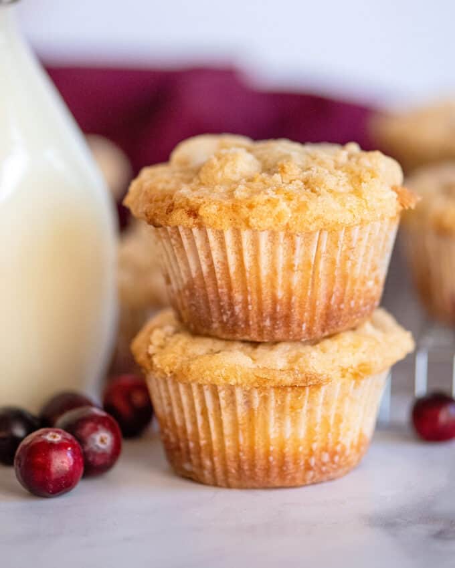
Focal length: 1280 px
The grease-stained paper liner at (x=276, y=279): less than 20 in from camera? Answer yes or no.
yes
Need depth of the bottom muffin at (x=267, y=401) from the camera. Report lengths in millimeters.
351 mm
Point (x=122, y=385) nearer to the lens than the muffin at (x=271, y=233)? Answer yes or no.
no
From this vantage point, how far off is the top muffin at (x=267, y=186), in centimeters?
34.0 cm
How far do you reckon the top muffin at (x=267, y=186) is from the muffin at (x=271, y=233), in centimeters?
1.2 cm
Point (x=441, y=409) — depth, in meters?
0.392 m
